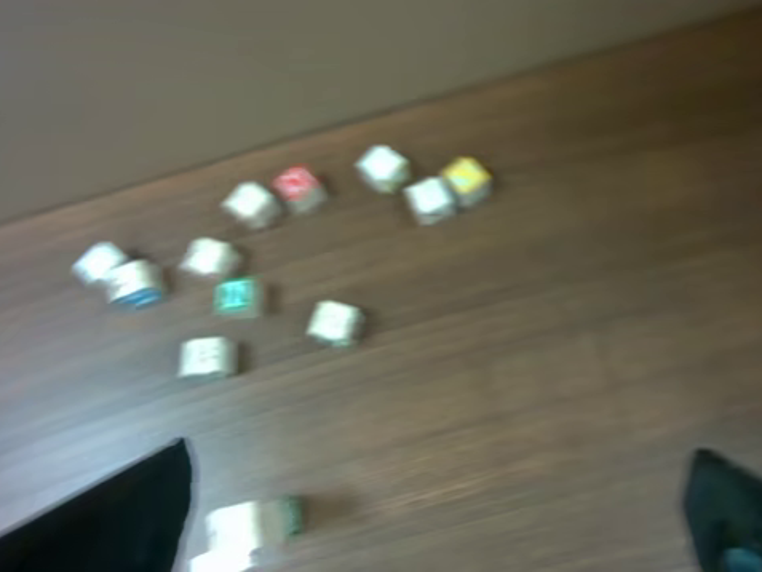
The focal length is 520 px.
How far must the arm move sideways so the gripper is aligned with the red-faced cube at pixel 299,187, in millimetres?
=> 137 to the left
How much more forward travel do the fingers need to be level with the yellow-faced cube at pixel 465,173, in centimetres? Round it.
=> 42
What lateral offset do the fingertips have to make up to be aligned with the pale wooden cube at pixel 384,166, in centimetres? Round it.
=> 5 to the left
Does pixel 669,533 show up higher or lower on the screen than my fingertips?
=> lower
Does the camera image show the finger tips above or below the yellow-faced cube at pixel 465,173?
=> below
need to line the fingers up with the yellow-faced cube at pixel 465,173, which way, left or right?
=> right
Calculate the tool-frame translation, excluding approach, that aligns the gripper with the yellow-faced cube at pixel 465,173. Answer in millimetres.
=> 24 to the right, 39 down
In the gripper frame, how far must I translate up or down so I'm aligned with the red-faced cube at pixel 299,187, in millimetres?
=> 53 down
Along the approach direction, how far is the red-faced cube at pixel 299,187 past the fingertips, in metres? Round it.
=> 0.42
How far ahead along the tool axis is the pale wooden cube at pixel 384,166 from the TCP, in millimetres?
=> 431
